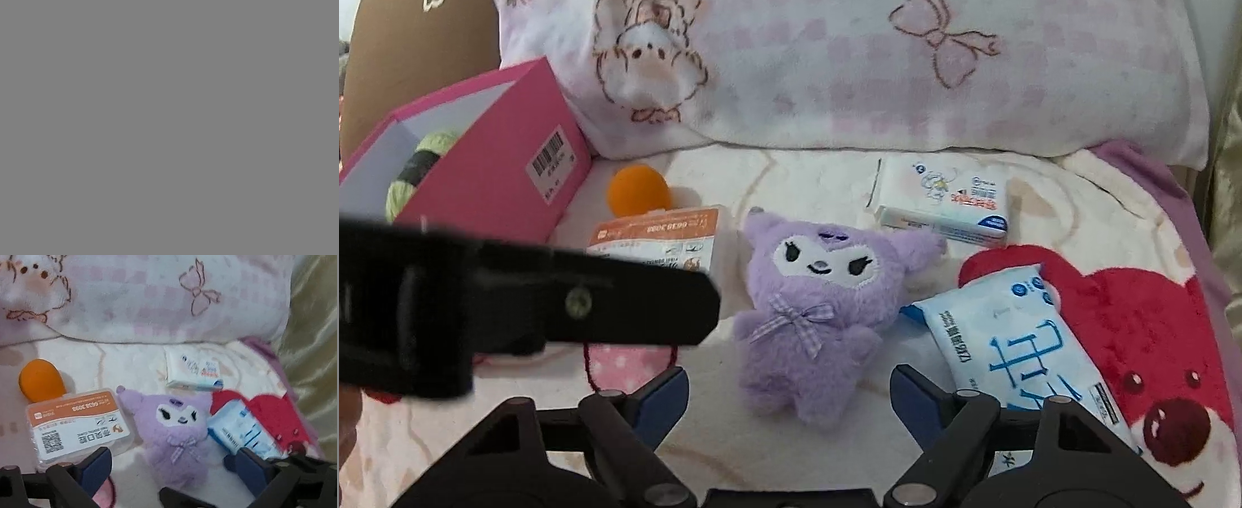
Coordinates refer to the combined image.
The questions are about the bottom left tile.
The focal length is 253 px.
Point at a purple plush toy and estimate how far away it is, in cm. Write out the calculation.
Pixel: (174, 430)
Edge pixels: (160, 484), (164, 394)
Size in the image = sqrt((164 - 160)^2 + (484 - 394)^2) = 90 px
Physical size: about 9.1 cm
Depth = focal length * physical size / size in the image = 253 * 9.1 / 90 = 25.6 cm
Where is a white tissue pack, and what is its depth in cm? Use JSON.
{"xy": [194, 368], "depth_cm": 32.1}
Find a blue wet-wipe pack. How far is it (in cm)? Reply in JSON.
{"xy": [246, 434], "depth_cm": 28.9}
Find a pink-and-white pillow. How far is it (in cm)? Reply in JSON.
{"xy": [134, 262], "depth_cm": 26.1}
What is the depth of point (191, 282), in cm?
30.1
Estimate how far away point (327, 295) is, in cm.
61.3
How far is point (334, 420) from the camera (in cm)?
58.7
